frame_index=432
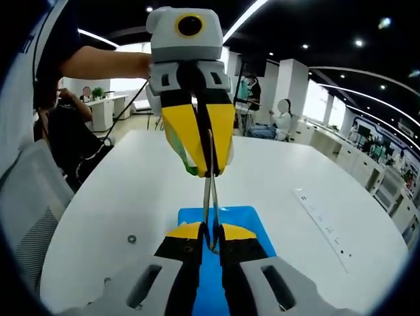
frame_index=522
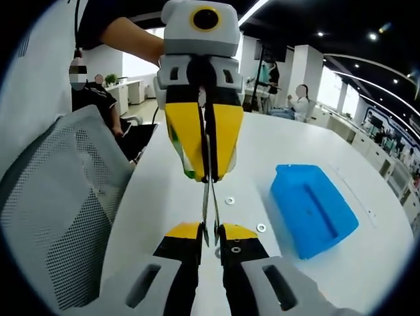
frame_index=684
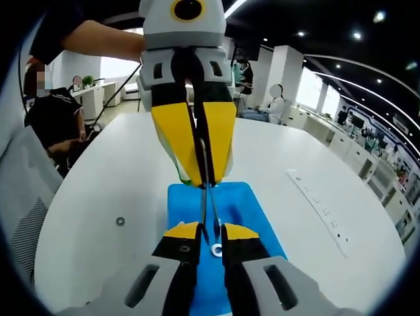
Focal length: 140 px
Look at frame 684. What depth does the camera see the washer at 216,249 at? 161 mm
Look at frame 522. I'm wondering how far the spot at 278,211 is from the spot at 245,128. 357 mm
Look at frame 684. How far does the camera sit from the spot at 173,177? 275 mm
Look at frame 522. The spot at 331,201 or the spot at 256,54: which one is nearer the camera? the spot at 331,201
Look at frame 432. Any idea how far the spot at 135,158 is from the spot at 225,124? 397 mm
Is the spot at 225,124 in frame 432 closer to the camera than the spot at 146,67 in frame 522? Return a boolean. true
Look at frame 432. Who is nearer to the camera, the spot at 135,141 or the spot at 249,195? the spot at 249,195
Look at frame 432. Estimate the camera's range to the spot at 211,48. 116 mm
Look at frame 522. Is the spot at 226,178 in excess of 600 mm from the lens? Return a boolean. false
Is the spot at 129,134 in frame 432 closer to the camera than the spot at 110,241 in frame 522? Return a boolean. false
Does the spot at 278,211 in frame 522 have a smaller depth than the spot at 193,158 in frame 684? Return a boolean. false
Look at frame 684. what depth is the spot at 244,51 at 1351 mm
